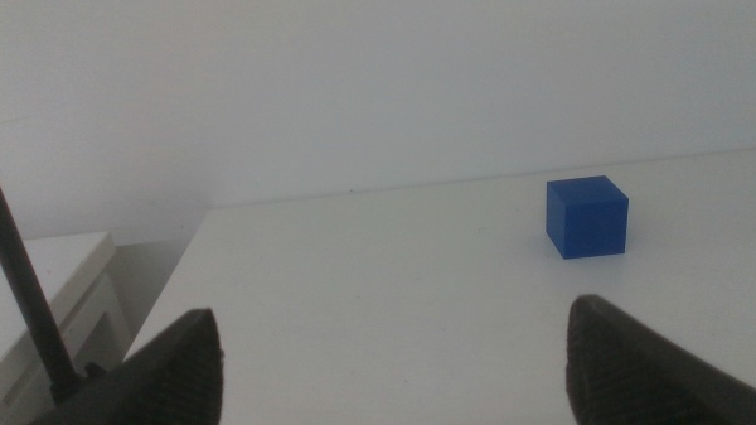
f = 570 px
What's the depth to the blue cube?
45.8 centimetres, roughly.
Left/right offset of the blue cube with respect to the end effector?
Something like 16.2 centimetres to the right.
